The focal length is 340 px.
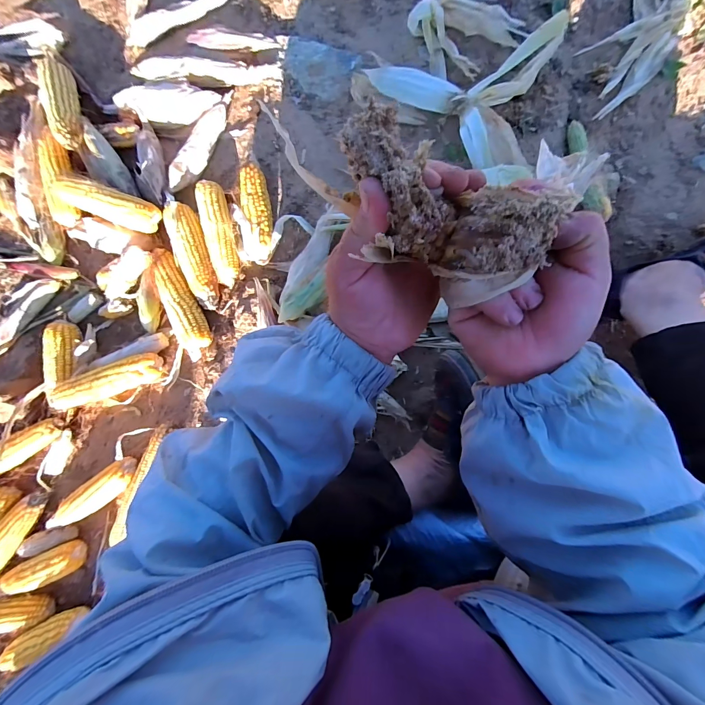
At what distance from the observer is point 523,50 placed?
49.2cm

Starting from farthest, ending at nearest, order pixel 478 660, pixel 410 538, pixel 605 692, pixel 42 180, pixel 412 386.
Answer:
pixel 42 180 > pixel 412 386 > pixel 410 538 > pixel 478 660 > pixel 605 692

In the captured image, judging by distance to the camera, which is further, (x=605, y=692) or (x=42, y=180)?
(x=42, y=180)

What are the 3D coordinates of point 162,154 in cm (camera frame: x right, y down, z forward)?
(-35.2, -36.6, 62.5)

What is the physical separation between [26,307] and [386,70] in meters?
0.736

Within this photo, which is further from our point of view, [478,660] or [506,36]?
[506,36]

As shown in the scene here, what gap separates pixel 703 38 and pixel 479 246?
2.702ft

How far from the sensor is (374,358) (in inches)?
8.92

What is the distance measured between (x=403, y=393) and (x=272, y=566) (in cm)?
38.8

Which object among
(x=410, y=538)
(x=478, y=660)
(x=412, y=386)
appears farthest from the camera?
(x=412, y=386)

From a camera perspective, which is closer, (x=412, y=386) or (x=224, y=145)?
(x=412, y=386)

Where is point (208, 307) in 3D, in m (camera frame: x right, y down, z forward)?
(-0.238, -0.074, 0.558)

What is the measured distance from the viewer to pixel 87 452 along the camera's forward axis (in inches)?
22.43

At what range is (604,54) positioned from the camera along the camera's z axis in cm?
57.8

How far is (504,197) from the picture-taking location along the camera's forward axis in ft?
0.554

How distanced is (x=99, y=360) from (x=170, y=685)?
56.9cm

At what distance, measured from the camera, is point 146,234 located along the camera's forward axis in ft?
1.909

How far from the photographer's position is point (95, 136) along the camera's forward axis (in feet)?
1.956

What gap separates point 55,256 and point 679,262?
3.273ft

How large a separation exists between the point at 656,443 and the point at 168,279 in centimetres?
62.4

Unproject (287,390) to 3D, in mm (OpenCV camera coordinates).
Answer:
(-39, 23, 204)

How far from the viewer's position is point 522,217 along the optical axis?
16.4 centimetres

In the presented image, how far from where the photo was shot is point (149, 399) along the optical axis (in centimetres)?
57.0
